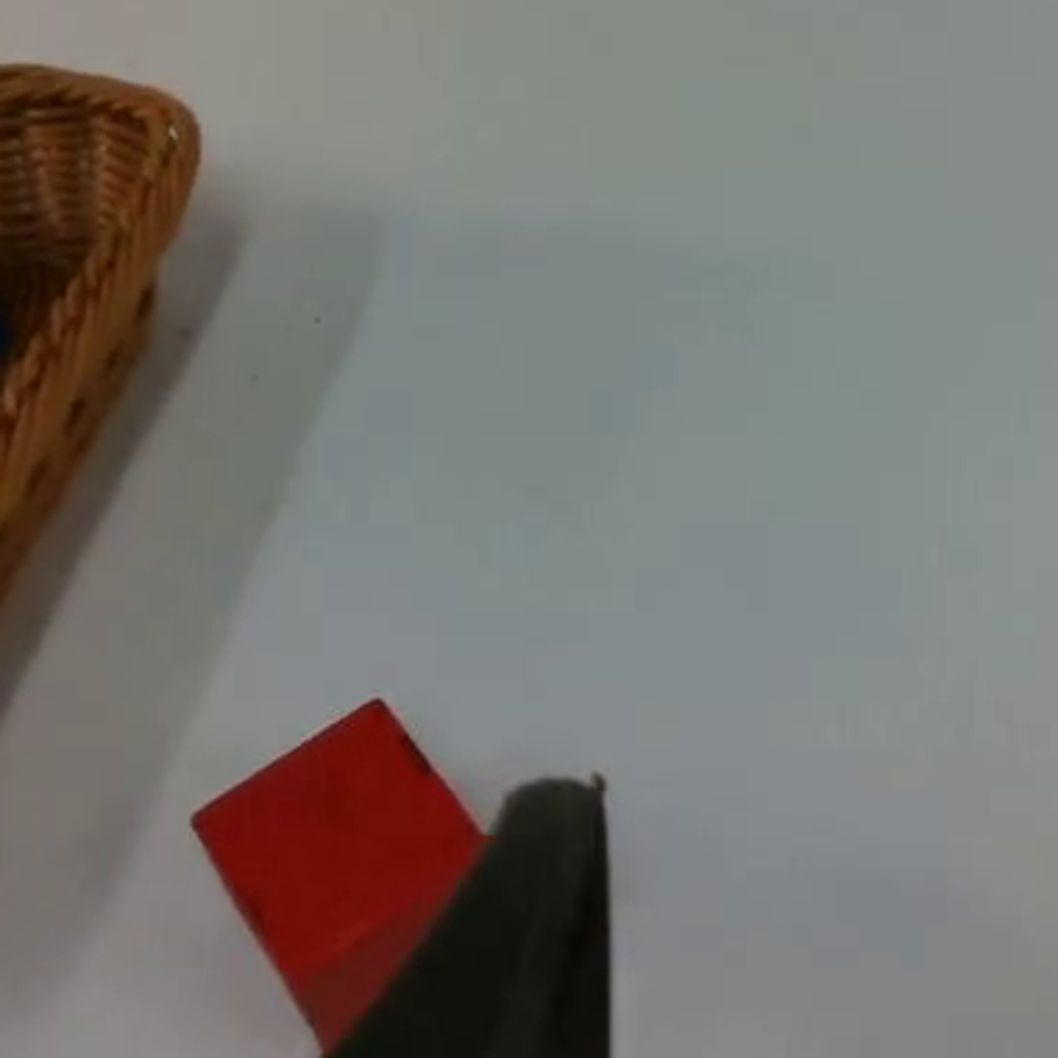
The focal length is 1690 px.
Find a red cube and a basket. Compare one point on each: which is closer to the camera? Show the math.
Red cube: pixel (341, 847), depth ≈ 37.0 cm
Basket: pixel (62, 174), depth ≈ 53.4 cm
Depths: 37.0 < 53.4
Answer: red cube
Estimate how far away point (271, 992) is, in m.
0.400
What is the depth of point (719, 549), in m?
0.476
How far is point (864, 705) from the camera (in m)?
0.443
